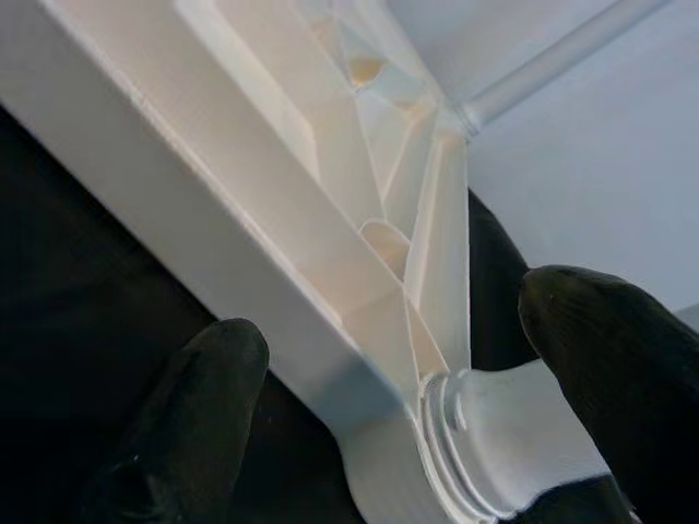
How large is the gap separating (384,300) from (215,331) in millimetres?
56

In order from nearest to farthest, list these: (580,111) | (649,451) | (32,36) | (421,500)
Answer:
(649,451) → (32,36) → (421,500) → (580,111)

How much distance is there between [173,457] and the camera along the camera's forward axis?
0.06 metres

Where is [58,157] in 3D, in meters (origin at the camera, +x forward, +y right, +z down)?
(0.119, -0.079, -0.027)

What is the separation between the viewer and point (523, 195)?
0.51 meters

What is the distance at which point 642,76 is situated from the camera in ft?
1.52

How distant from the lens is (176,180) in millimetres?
117

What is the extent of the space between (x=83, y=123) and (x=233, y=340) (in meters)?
0.07

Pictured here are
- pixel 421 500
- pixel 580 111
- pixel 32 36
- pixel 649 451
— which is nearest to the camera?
pixel 649 451

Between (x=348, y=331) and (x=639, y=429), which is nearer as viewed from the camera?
(x=639, y=429)

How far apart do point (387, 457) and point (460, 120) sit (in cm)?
42.1

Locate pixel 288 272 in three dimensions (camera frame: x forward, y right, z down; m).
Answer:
(0.109, -0.015, 0.004)

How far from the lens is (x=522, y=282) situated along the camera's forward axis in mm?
103

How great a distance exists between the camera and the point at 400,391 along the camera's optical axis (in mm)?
142

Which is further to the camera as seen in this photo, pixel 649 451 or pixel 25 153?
pixel 25 153

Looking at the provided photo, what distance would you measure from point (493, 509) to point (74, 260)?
0.14 meters

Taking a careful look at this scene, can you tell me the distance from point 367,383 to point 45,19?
0.12 meters

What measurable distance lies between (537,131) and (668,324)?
48.7 centimetres

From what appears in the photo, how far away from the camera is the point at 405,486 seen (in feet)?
0.46

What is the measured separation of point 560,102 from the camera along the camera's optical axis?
1.605 feet

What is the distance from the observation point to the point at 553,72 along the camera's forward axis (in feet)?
1.48

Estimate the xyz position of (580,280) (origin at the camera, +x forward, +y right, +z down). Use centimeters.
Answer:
(8.3, 4.4, 0.4)

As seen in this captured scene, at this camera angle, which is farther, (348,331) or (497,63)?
(497,63)
